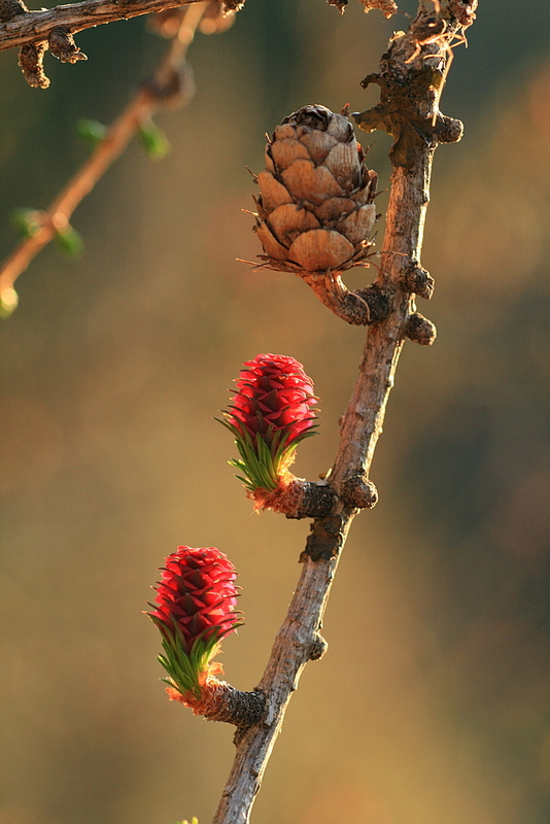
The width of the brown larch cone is 1.9 centimetres.
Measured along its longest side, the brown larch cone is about 2.7 centimetres.
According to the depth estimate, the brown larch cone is 19.9 centimetres from the camera.
